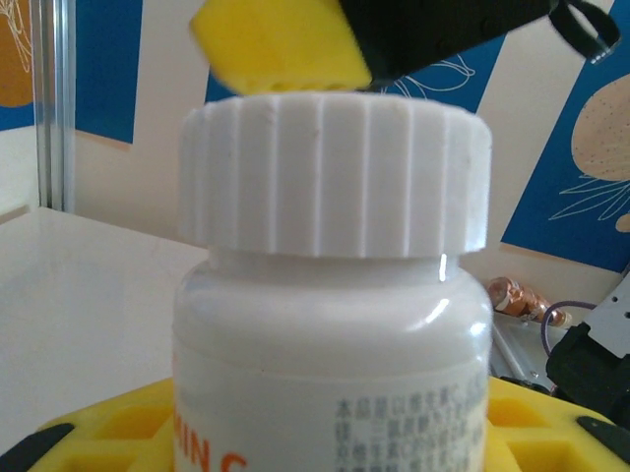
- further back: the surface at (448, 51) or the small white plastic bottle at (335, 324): The surface at (448, 51)
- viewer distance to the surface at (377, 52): 14cm
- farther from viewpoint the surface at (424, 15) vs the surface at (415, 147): The surface at (424, 15)
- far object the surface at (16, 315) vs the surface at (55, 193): The surface at (55, 193)
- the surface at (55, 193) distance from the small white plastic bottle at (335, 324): 77cm
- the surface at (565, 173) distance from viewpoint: 61cm
